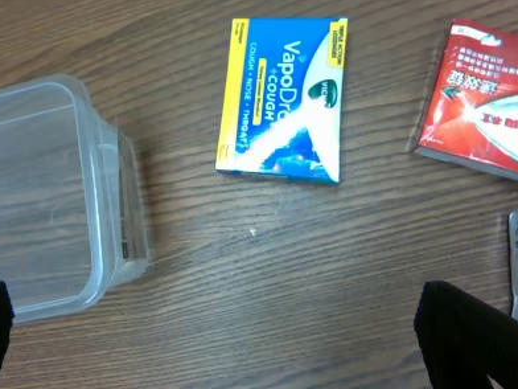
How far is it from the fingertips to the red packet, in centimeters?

That's about 24.5 cm.

